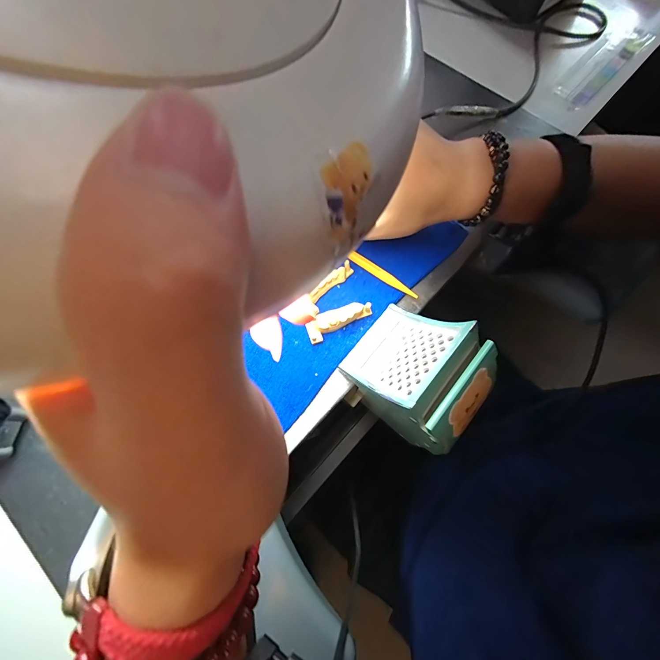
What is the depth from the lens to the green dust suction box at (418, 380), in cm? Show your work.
Edges: (372, 325), (477, 412)
Physical span across the view ≈ 10.3 cm
Span in pixels = √((477 - 372)² + (412 - 325)²) = 136 px
Focal length ≈ 320 px
Depth = focal length · physical span / span in pixels = 320 · 10.3 / 136 = 24.2 cm
